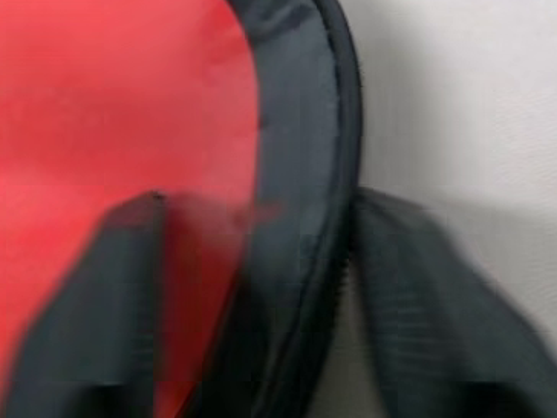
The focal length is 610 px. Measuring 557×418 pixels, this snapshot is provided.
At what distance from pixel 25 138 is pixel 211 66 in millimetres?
41

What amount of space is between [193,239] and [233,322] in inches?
0.66

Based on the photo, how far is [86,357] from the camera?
0.064 metres

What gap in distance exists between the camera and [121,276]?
0.233 feet

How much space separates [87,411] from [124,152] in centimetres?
6.0

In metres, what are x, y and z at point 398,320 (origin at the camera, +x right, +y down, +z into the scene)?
(0.014, 0.013, 0.076)

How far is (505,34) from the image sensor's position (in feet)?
0.427

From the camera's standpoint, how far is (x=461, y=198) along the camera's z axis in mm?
116

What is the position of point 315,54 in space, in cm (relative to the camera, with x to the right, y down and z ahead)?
(0.7, -2.8, 10.9)

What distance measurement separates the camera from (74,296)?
0.227 feet

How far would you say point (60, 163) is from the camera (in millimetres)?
114

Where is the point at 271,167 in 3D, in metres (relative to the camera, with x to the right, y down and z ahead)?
(-0.001, -0.007, 0.101)

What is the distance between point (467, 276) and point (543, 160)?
5.2 centimetres

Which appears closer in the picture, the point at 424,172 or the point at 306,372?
the point at 306,372

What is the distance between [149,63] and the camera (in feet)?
0.389

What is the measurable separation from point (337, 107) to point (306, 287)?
0.107 ft

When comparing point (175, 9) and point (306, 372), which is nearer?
point (306, 372)

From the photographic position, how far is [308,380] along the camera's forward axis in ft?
0.282

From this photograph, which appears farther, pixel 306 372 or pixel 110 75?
pixel 110 75

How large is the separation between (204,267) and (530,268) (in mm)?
55

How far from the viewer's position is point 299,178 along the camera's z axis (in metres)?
0.099
